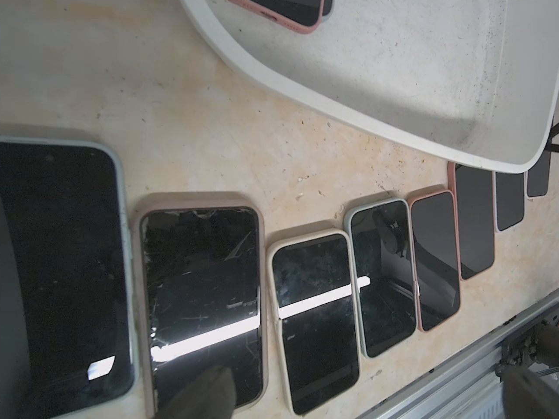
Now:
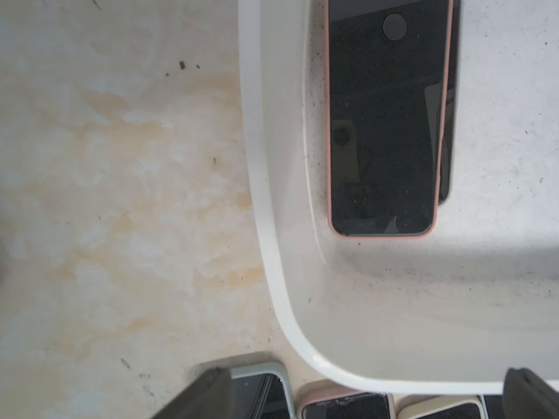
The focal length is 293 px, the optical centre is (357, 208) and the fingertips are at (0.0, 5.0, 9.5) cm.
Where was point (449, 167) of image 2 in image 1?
out of view
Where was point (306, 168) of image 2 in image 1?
out of view
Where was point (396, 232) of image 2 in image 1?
[285, 19]
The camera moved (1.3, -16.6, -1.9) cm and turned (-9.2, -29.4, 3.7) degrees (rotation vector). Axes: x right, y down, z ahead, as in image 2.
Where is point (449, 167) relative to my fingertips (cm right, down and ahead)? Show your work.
Match in image 1: out of view, so can't triangulate
Depth by eye ≈ 19.9 cm
Right of the camera ≈ 6.2 cm
Down from the camera ≈ -2.6 cm
From the fingertips = (right, down, depth) − fingertips = (6.2, -2.6, 19.9) − (0.0, 5.0, 9.5) = (6.2, -7.6, 10.4) cm
Is that point where the fingertips would close? no
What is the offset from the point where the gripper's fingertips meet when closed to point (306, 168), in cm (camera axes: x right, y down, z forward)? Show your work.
Match in image 1: out of view, so can't triangulate
Depth by eye ≈ 19.1 cm
Right of the camera = (x − centre x) × depth / focal length = (306 − 357) × 19.1 / 293 = -3.3 cm
Down from the camera = (y − centre y) × depth / focal length = (168 − 208) × 19.1 / 293 = -2.6 cm
From the fingertips = (right, down, depth) − fingertips = (-3.3, -2.6, 19.1) − (0.0, 5.0, 9.5) = (-3.3, -7.6, 9.6) cm
Is that point where the fingertips would close? no
